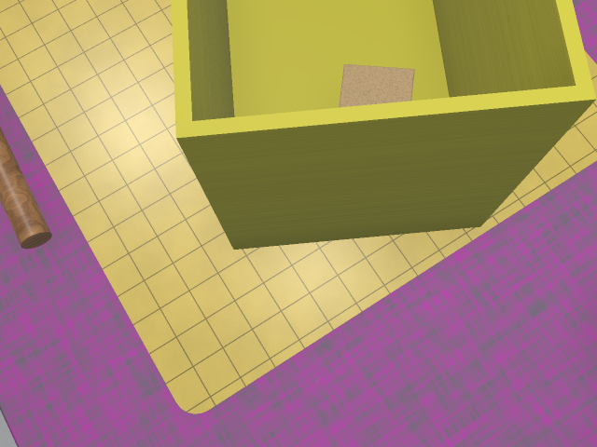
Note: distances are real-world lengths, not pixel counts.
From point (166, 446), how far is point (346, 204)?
0.227m

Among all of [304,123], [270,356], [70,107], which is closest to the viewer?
[304,123]

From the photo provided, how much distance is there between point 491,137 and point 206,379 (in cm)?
28.1

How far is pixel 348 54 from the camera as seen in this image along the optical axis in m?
0.556

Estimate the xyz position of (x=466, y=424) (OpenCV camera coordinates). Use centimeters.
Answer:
(12.5, 14.9, 47.2)

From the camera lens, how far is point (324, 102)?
21.40 inches

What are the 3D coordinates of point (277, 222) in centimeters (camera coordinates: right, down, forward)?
(-1.5, -0.1, 44.9)

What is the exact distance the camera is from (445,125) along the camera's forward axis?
1.032ft

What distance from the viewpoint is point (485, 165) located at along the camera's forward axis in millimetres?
375

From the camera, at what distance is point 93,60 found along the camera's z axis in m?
0.564

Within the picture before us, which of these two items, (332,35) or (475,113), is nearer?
(475,113)

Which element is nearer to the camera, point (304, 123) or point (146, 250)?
point (304, 123)

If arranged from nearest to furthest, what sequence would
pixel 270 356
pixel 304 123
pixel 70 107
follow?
pixel 304 123, pixel 270 356, pixel 70 107

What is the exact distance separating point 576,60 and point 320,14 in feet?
1.001

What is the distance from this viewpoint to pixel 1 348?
49.7 centimetres

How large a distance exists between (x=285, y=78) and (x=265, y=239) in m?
0.151

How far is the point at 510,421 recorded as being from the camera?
1.547 feet

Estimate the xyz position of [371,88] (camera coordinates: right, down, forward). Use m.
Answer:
(0.057, -0.105, 0.493)

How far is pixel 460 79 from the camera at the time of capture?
50.3 centimetres

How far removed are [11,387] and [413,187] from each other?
0.340m

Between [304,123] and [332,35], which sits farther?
[332,35]

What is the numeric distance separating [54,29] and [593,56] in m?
0.480

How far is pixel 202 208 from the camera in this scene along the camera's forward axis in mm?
523
